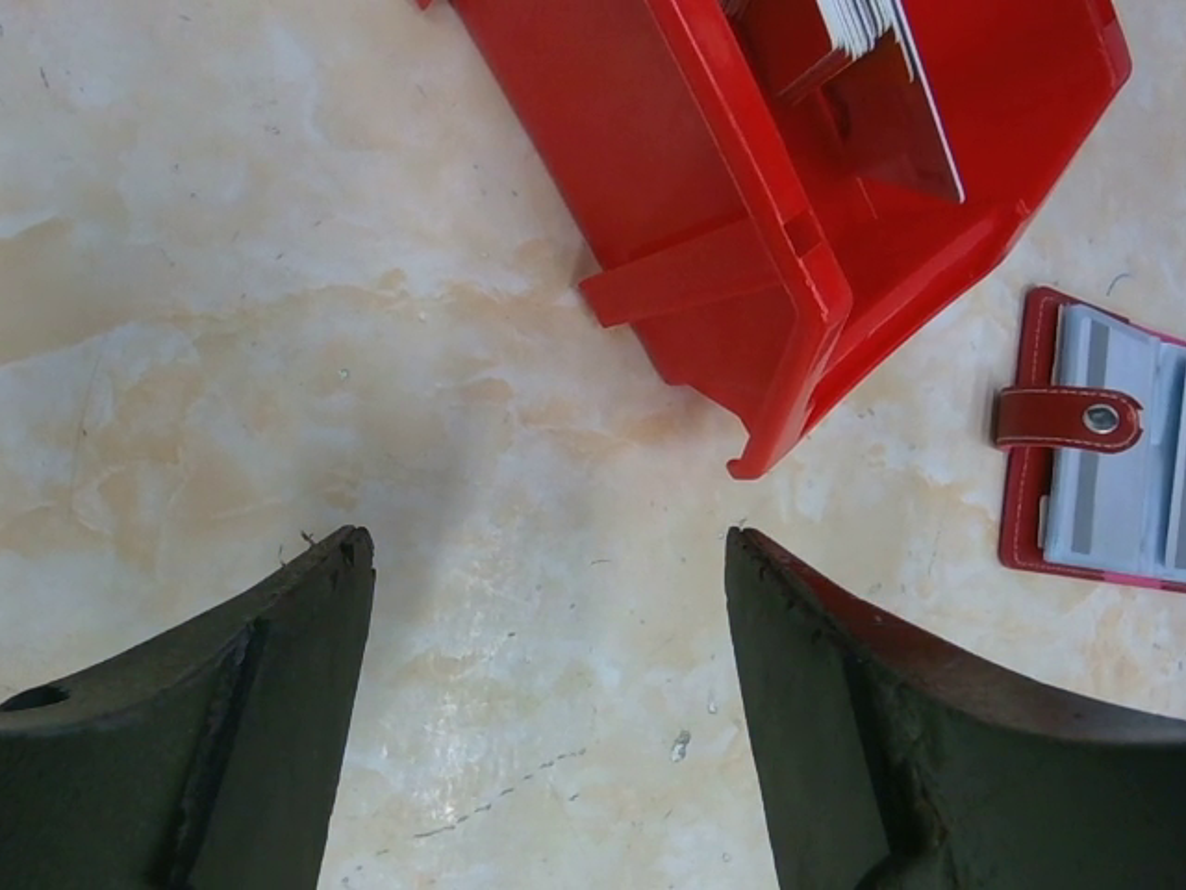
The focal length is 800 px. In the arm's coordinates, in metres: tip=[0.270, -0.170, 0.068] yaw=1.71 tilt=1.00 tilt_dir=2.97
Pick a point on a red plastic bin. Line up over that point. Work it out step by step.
Red plastic bin: at (781, 264)
Going straight down, the gripper lands at: (450, 535)
Offset right in the image ≈ 0.039 m
Offset up in the image ≈ 0.053 m
Image right, in the arm's axes = (cos(yaw), sin(yaw)) = (cos(1.71), sin(1.71)) = (-0.139, 0.990)
Image up, in the arm's axes = (-sin(yaw), cos(yaw)) = (-0.990, -0.139)
Move = offset right · image right + offset up · image up = 0.039 · (-0.139, 0.990) + 0.053 · (-0.990, -0.139) = (-0.058, 0.031) m
Goal = tip + move = (0.270, -0.170) + (-0.058, 0.031) = (0.212, -0.139) m
Length of the move = √((-0.058)² + 0.031²) = 0.066 m
Lined up before moving (within 0.02 m)? 0.066 ≥ 0.02, so no
